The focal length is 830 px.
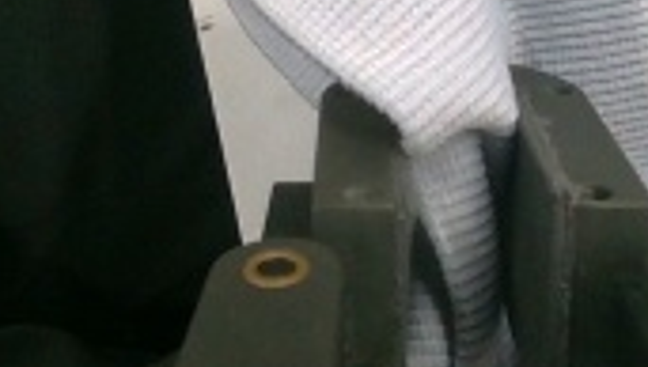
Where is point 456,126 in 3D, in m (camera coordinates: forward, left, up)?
(0.095, -0.016, 0.007)

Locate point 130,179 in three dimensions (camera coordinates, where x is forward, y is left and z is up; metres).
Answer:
(0.278, 0.063, 0.002)

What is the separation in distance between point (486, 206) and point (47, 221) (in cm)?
21.0

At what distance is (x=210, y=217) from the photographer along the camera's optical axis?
281mm

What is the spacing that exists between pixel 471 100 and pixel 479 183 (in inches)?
0.42

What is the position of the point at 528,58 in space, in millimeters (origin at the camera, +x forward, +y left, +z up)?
(121, -31, 19)

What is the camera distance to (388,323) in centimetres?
8.0

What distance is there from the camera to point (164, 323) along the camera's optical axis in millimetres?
289

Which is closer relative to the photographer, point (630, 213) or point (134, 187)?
point (630, 213)

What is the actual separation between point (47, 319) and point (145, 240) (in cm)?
4.1

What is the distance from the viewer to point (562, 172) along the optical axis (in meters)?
0.083

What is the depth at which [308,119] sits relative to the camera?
16.1cm

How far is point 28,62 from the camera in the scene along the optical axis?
263 mm

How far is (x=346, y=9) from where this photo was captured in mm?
99

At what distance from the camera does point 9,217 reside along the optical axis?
0.905ft

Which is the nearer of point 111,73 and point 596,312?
point 596,312

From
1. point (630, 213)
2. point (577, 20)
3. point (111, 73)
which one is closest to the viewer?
point (630, 213)

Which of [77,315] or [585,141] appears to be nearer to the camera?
[585,141]

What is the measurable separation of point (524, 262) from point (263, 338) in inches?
1.48

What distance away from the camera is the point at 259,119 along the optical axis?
161mm

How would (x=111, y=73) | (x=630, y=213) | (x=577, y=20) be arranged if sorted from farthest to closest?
(x=111, y=73) → (x=577, y=20) → (x=630, y=213)

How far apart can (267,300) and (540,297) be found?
0.031 m

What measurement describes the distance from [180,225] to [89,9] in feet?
0.252
